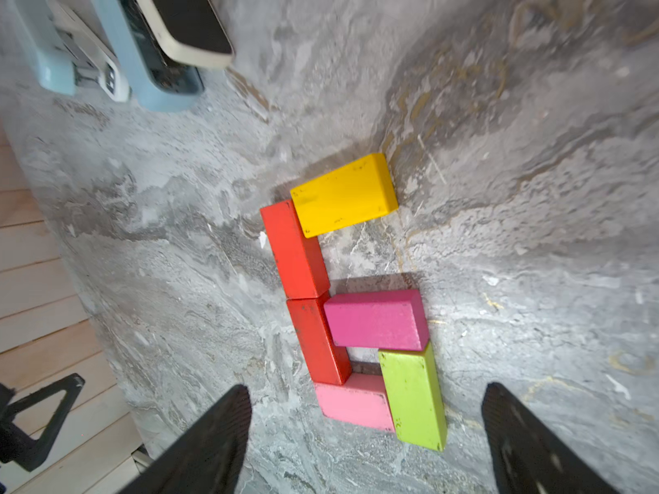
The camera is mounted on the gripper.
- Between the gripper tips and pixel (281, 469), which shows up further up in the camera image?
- The gripper tips
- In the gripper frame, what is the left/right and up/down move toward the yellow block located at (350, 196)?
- Left by 1.2 cm; up by 4.4 cm
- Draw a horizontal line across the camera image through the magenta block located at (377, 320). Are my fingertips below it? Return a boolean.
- True
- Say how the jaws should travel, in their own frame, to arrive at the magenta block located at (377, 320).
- Right by 0.4 cm; down by 2.0 cm; forward by 6.3 cm
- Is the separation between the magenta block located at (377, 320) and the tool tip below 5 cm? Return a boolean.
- False
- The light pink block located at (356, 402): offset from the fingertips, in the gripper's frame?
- Left by 1.0 cm; down by 8.5 cm; forward by 6.1 cm
